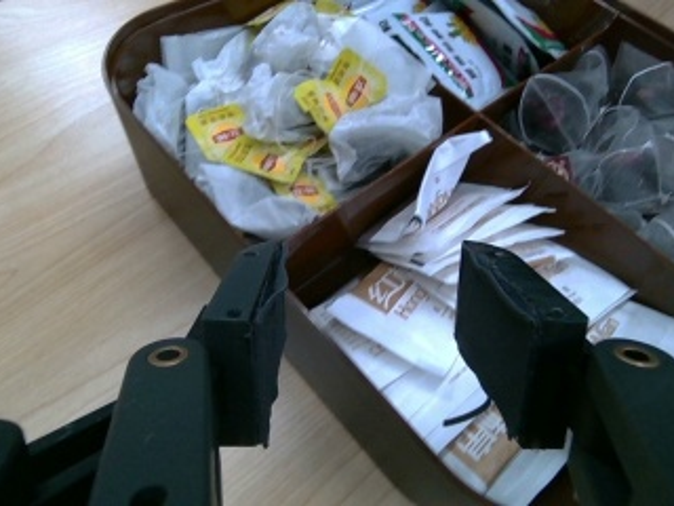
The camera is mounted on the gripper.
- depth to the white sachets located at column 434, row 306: 18.4 cm
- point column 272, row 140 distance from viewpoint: 19.7 cm
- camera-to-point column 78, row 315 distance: 19.6 cm
